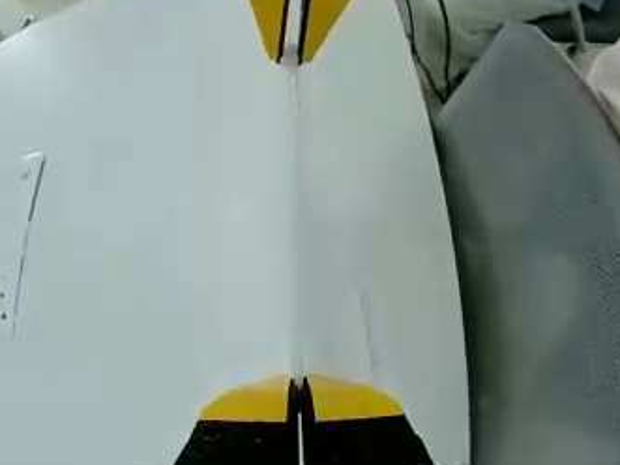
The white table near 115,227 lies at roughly 45 centimeters from the camera.
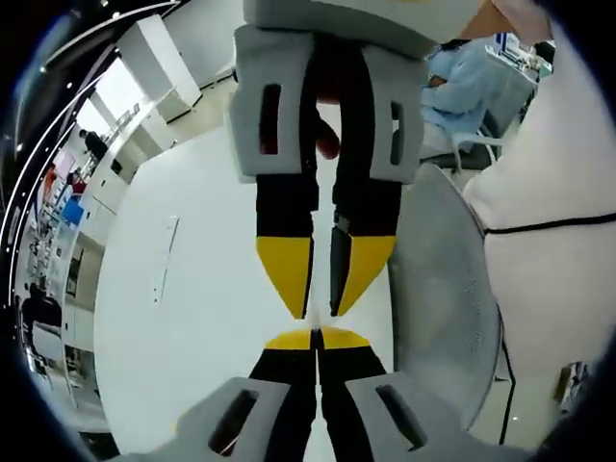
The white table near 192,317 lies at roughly 39 centimeters from the camera.
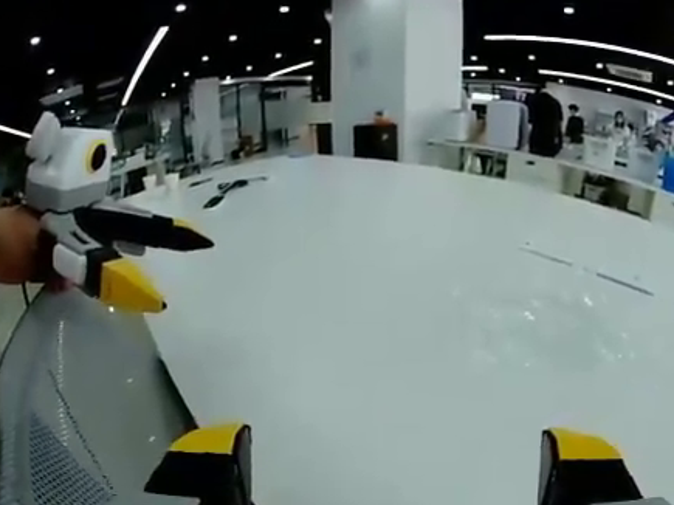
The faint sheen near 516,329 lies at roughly 33 centimeters from the camera.
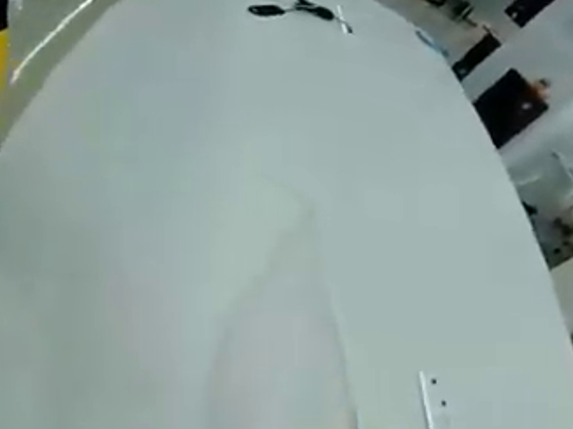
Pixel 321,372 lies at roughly 37 centimeters from the camera.
